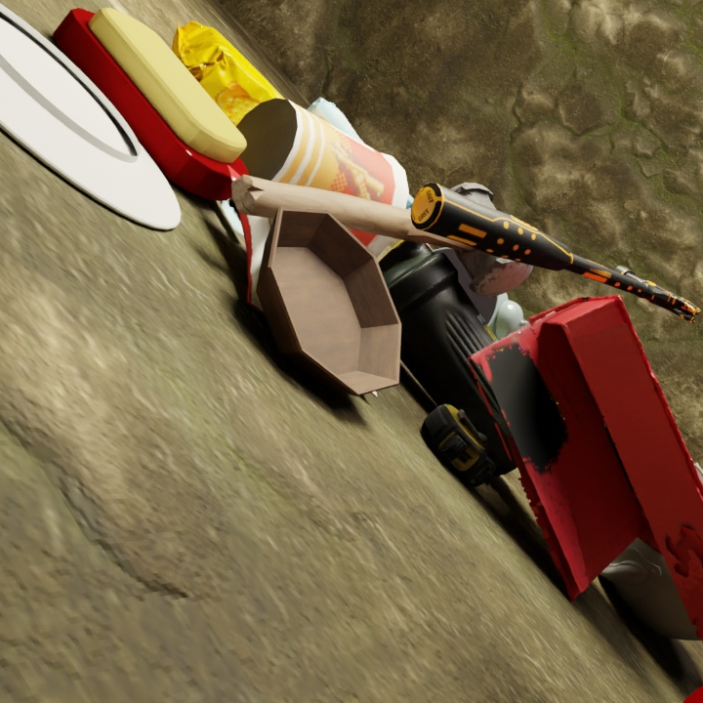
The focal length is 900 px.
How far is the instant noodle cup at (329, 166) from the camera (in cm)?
77.4
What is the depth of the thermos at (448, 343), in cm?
80.7
